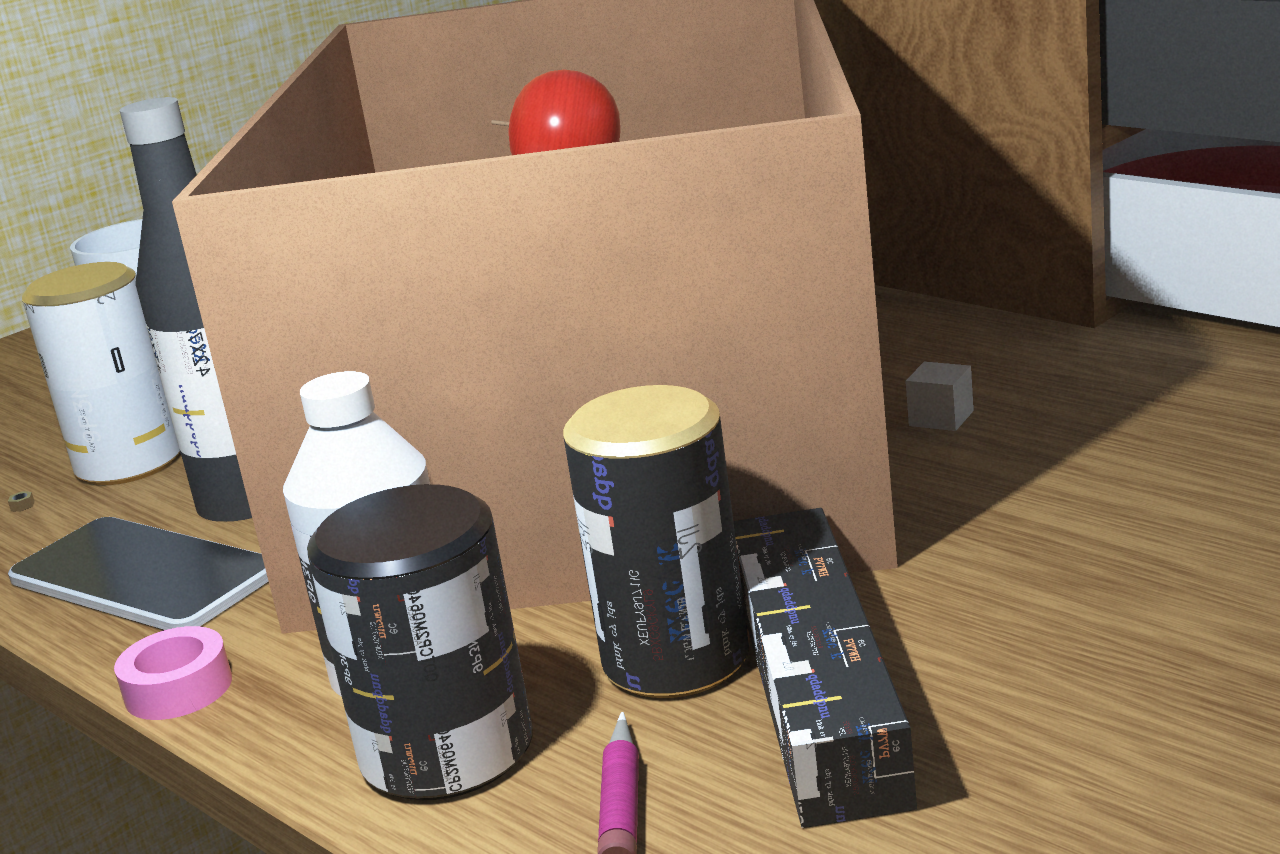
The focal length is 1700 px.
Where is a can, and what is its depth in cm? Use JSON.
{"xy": [422, 640], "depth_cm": 65.2}
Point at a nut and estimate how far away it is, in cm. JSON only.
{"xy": [21, 501], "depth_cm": 100.3}
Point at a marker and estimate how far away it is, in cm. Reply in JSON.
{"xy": [619, 793], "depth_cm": 64.9}
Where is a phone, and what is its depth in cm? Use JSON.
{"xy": [143, 573], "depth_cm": 89.0}
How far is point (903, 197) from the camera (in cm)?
111.5
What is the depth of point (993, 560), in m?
0.801
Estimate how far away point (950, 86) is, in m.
1.053
